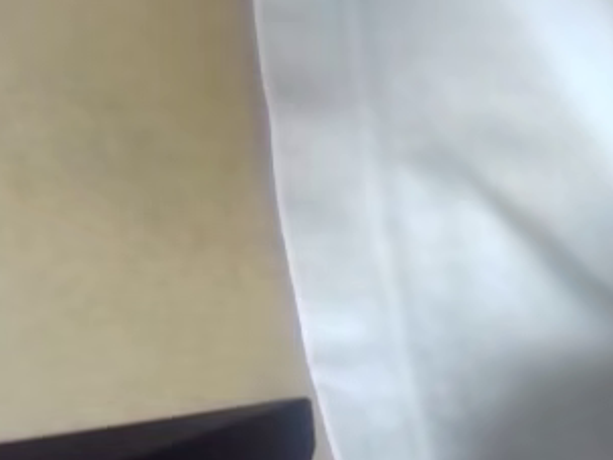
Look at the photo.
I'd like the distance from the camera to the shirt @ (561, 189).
17 cm
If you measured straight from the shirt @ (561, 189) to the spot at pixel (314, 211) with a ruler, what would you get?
7 cm
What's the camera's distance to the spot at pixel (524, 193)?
17 cm
